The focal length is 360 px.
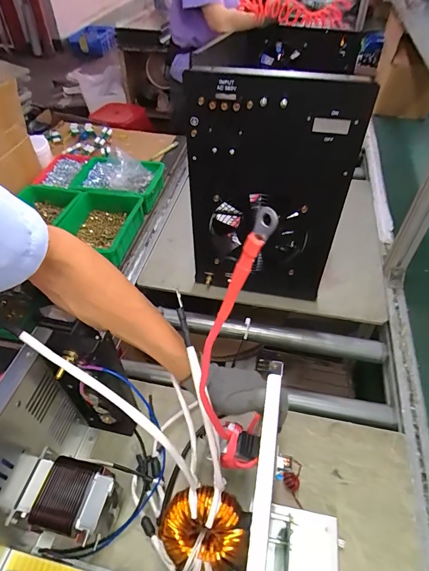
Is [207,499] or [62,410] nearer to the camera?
[207,499]

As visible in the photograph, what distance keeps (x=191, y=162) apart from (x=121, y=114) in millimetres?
1814

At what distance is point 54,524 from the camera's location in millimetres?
459

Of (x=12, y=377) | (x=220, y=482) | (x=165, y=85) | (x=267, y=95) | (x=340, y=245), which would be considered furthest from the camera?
(x=165, y=85)

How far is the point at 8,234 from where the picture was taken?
31.0 cm

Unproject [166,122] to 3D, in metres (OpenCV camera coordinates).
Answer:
(-0.307, -1.050, 2.318)

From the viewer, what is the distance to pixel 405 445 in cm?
63.4

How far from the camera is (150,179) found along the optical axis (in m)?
1.042

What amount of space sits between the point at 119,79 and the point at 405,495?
2332 mm

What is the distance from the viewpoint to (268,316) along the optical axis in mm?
889

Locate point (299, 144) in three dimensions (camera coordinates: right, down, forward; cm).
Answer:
(14.1, -23.5, 60.0)

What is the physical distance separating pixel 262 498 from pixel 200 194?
1.662 feet

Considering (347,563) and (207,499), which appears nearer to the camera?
(207,499)

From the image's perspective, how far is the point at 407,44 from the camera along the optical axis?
5.257 ft

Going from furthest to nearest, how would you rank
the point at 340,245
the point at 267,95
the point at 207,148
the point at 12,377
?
the point at 340,245 > the point at 207,148 > the point at 267,95 > the point at 12,377

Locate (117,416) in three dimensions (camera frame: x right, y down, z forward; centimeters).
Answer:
(-17.3, 23.5, 64.3)

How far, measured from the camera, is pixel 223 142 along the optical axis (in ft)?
1.940

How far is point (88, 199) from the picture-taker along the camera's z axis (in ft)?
3.333

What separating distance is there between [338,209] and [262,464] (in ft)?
1.501

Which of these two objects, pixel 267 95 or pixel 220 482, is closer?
pixel 220 482

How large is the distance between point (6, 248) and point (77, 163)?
0.930m

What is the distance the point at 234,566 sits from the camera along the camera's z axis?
1.492 ft

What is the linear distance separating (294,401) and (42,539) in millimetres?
473
